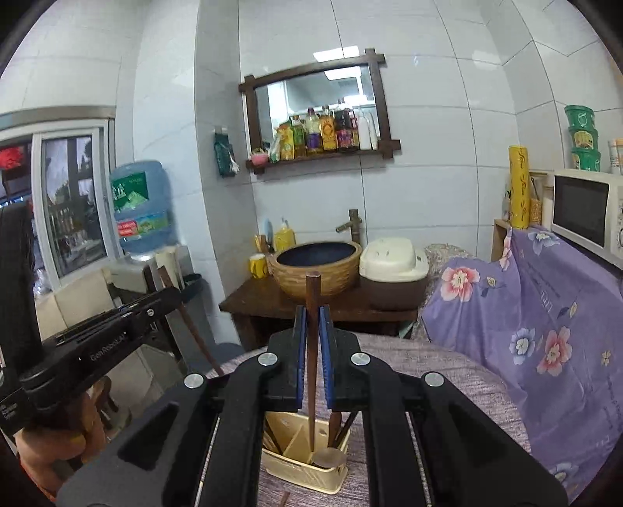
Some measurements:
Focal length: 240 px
[INFO] pixel [386, 263] z-depth: 0.699 m
[INFO] closest to lens, pixel [387, 69] or pixel [368, 258]: pixel [368, 258]
[INFO] front-most of pixel [278, 212], pixel [448, 254]: pixel [448, 254]
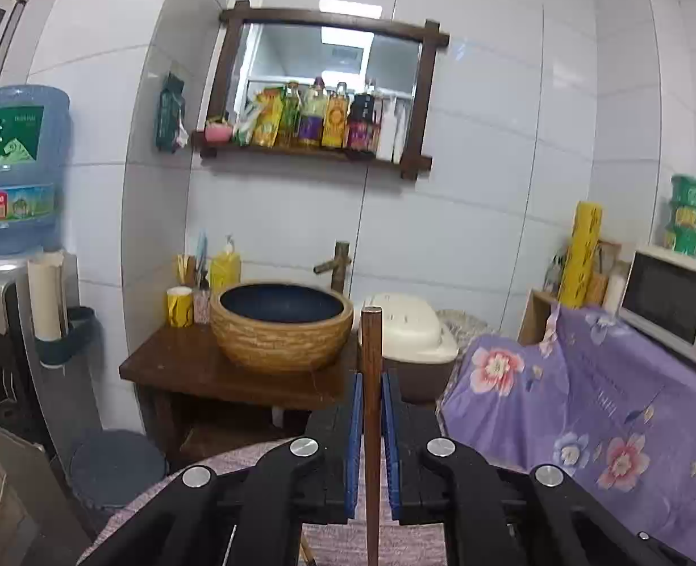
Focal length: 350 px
[INFO] pixel [300, 391] z-depth: 0.762 m
[INFO] closest to lens, pixel [396, 95] or pixel [157, 169]: pixel [157, 169]
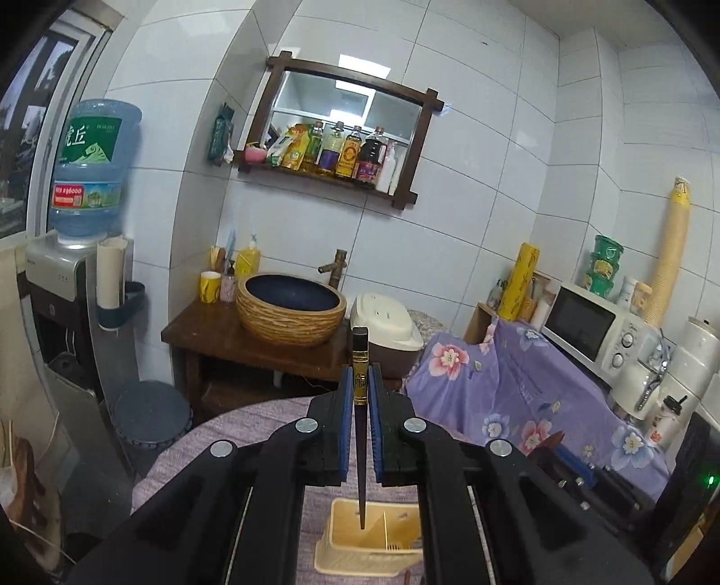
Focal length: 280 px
[INFO] pixel [355, 238] z-depth: 1.150 m
[INFO] closest to lens, pixel [202, 468] or pixel [513, 366]: pixel [202, 468]
